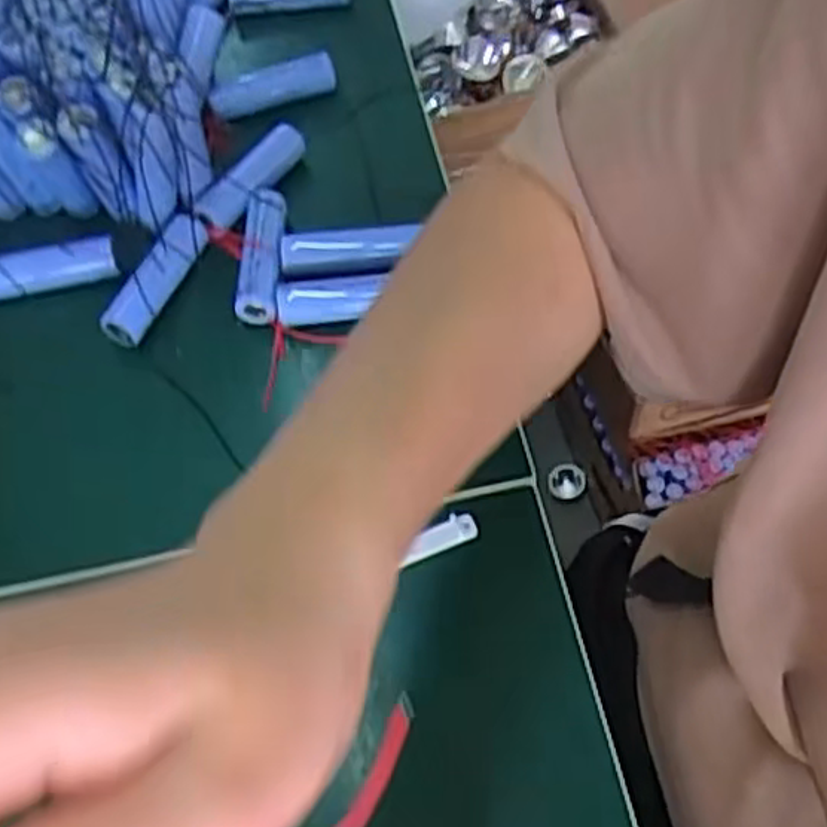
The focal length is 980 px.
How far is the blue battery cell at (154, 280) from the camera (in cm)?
41.7
